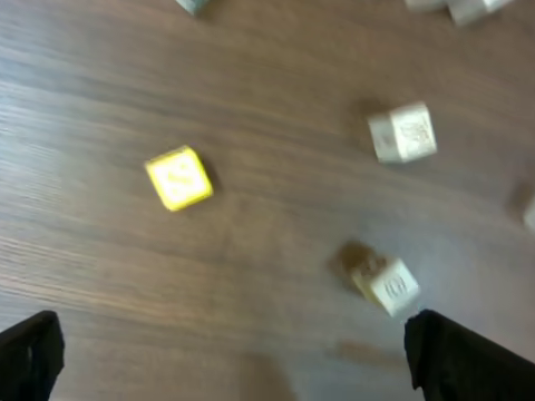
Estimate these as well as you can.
Looking through the wrist camera, the vertical separation between the gripper's forward line and the pale wooden cube near x=401, y=128 is 0.9 centimetres up.
The distance separating the yellow-faced cube near x=176, y=172 from the fingertips is 14.2 centimetres.
To line the gripper up with the pale wooden cube near x=401, y=128, it needs to move 11.1 centimetres to the right.
Along the gripper's pointing direction, the pale wooden cube near x=401, y=128 lies ahead of the fingertips by 17.2 centimetres.
